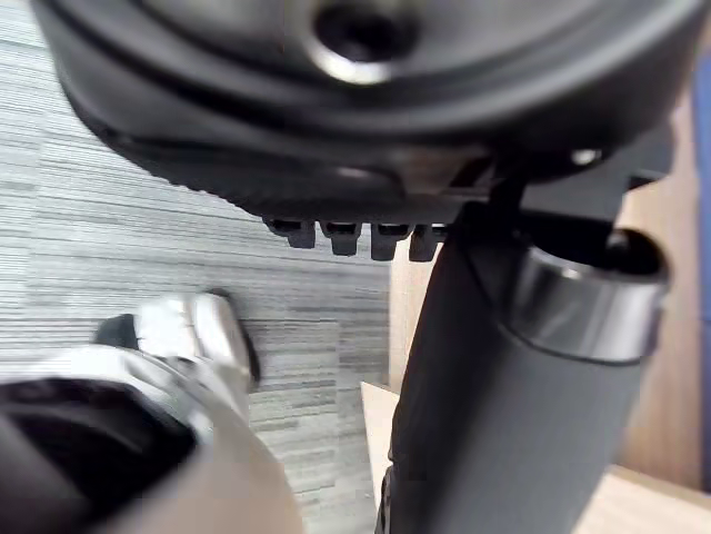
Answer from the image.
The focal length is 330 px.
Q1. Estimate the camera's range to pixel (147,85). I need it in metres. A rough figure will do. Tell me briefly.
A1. In this image, the depth of pixel (147,85) is roughly 0.04 m.

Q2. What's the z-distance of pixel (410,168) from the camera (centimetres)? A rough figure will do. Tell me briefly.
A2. The distance between the lens and pixel (410,168) is 5 cm.

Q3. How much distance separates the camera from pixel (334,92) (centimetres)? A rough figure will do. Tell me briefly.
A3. Relative to the camera, pixel (334,92) sits at a depth of 4 cm.

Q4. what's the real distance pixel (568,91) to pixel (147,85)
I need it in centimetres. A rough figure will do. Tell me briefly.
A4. The direct distance between pixel (568,91) and pixel (147,85) works out to 5 cm.

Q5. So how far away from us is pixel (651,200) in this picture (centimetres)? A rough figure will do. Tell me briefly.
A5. In this image, the depth of pixel (651,200) is roughly 30 cm.

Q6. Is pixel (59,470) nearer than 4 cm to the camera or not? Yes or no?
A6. no

